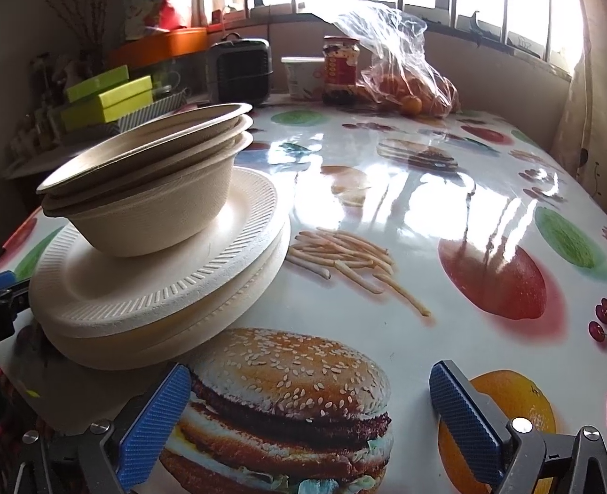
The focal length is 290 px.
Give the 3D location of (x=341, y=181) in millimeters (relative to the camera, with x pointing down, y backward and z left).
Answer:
(-55, -238, -32)

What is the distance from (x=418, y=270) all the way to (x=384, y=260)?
0.02 meters

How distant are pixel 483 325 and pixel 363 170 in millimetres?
174

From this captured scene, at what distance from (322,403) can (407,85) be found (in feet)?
1.67

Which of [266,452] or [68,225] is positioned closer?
[266,452]

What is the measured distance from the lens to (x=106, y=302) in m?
0.11

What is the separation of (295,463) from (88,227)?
0.13 m

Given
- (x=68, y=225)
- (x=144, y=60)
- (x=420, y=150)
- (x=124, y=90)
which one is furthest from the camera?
(x=144, y=60)

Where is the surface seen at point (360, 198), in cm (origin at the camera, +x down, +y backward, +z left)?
(-3.8, -21.7, -4.4)

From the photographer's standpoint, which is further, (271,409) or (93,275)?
(93,275)

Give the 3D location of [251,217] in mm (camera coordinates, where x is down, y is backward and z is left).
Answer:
(-16, -158, 29)

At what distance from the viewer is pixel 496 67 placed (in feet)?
1.69

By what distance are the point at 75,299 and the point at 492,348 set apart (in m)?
0.21

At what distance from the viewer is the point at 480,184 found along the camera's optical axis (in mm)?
249

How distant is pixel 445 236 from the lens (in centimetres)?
18.1

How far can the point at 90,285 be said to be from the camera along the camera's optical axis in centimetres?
12.7

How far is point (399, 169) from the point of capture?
26.2cm

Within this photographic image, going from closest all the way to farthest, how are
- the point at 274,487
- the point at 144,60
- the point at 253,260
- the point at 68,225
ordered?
the point at 274,487 < the point at 253,260 < the point at 68,225 < the point at 144,60

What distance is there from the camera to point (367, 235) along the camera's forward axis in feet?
0.59

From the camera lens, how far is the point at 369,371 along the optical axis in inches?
4.35

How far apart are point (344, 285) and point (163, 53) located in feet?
2.52

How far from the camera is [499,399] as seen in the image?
0.305ft

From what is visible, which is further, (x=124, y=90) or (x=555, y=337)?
(x=124, y=90)
